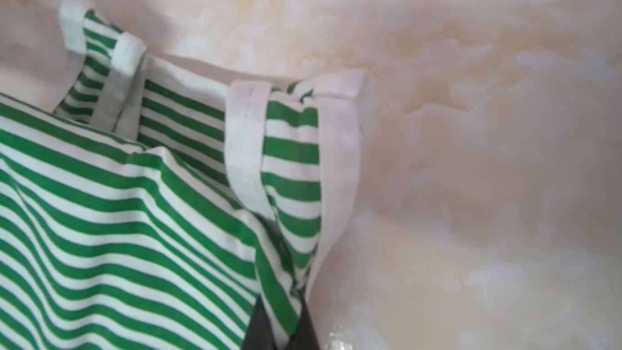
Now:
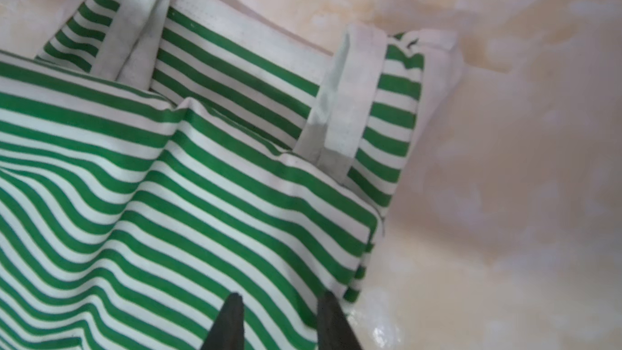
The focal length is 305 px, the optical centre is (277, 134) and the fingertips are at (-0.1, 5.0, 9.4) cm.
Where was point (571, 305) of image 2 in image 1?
[535, 315]
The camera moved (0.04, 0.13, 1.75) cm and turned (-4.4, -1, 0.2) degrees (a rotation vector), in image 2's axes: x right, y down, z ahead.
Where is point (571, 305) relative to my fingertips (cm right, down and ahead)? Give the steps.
Same point in image 1: (535, 315)
Lens distortion: small
Corrected for the turn = (535, 315) rotated by (4.4, 1, -0.2) degrees = (534, 286)
Parallax in x = 534 - 571 = -37 px
Pixels from centre = 534 - 277 = 257 px
Depth = (focal length × move right - pixels from centre × move ahead) / parallax = (305 × 0.04 - 257 × 1.75) / (-37) = (12.2 - 449.75) / (-37) = -437.55 / (-37) = 11.8 cm
Right of the camera ≈ 11.5 cm
Down from the camera ≈ 6.2 cm
From the fingertips = (right, down, depth) - fingertips = (11.5, 6.2, 11.8) - (-0.1, 5.0, 9.4) = (11.6, 1.2, 2.4) cm
Would closing now pinch that exact spot? no
